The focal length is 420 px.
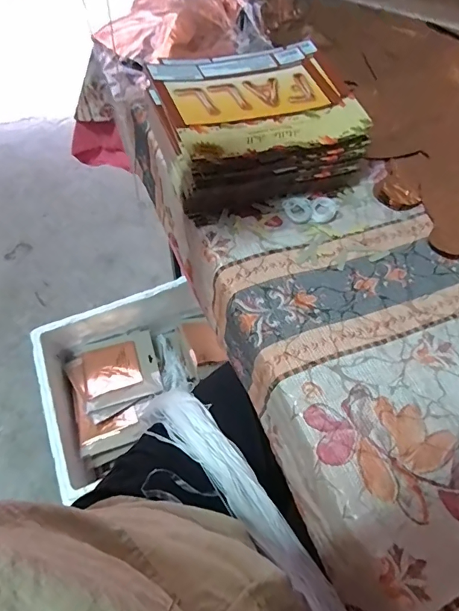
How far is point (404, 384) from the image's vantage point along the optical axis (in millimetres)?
364

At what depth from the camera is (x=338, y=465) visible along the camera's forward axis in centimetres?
32.4

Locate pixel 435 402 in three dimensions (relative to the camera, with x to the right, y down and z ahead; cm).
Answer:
(17.8, 8.4, 35.9)

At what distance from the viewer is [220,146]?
40.6 centimetres

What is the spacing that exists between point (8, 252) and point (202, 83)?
108.3 cm

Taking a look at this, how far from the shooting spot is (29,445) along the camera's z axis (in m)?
1.008

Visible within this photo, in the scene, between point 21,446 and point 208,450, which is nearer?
point 208,450

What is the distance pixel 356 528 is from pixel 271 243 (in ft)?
0.869

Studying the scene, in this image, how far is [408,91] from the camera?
0.552 m

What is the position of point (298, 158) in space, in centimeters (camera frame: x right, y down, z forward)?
(7.1, -15.2, 42.9)

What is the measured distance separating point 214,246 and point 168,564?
10.87 inches

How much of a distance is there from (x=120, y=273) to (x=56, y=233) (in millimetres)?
296

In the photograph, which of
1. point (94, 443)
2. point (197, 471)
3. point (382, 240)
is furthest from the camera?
point (94, 443)

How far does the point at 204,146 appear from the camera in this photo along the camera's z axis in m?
0.403

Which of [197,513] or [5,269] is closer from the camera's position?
[197,513]

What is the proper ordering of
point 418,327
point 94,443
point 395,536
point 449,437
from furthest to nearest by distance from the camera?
point 94,443, point 418,327, point 449,437, point 395,536

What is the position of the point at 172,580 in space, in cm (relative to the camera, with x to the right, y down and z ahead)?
(-3.9, 18.9, 28.6)

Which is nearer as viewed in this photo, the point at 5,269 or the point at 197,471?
the point at 197,471

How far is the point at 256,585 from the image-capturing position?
1.036ft

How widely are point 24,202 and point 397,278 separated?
1.310 metres

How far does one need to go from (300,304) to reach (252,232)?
96mm

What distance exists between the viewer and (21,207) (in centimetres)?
136.4

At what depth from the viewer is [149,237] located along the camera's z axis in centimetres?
137.9
